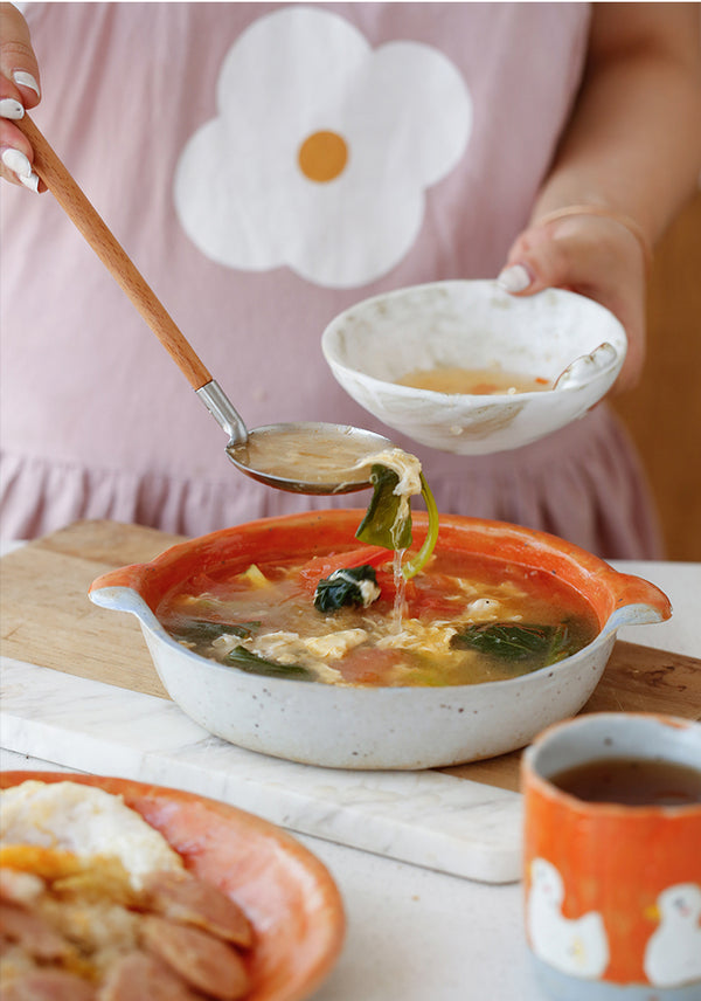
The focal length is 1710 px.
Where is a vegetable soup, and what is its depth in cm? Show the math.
Pixel: (381, 620)
Opposite edges: (157, 613), (598, 623)
Apparent size = √((598 − 157)² + (623 − 613)²) = 441 px
True size ≈ 20.1 cm
Depth = focal length × true size ÷ apparent size = 1710 × 20.1 ÷ 441 = 77.9 cm
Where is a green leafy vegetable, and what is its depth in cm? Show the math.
Pixel: (516, 641)
Opposite edges: (452, 637), (570, 644)
Apparent size = √((570 − 452)² + (644 − 637)²) = 118 px
True size ≈ 5.2 cm
Depth = focal length × true size ÷ apparent size = 1710 × 5.2 ÷ 118 = 75.4 cm
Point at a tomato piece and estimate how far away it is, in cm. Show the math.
Pixel: (340, 563)
Opposite edges: (298, 577), (388, 550)
Apparent size = √((388 − 298)² + (577 − 550)²) = 94 px
True size ≈ 4.5 cm
Depth = focal length × true size ÷ apparent size = 1710 × 4.5 ÷ 94 = 81.9 cm
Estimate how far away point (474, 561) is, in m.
0.84
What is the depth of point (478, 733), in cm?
70.1
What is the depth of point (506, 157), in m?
1.05
